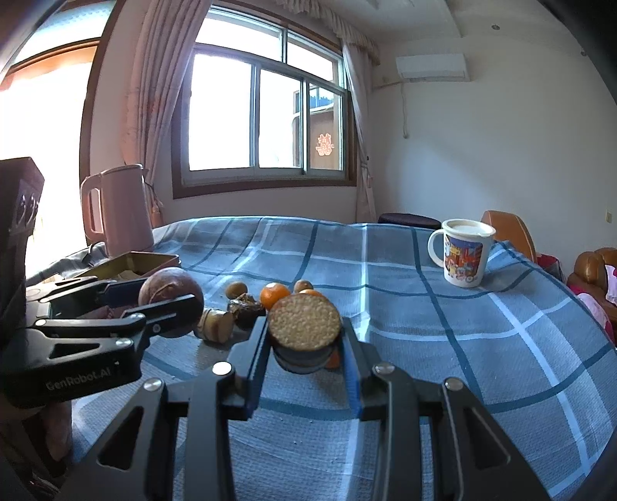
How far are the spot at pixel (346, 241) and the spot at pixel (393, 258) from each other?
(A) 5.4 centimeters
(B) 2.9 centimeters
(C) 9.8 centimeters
C

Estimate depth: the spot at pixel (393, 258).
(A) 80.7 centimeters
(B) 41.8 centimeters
B

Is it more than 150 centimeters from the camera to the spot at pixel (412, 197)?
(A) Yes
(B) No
A

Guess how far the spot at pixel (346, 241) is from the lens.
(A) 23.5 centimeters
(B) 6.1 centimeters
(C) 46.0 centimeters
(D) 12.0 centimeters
C

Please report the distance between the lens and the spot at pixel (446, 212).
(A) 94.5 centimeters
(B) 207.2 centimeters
B

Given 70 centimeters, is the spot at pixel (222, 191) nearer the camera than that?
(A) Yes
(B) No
B

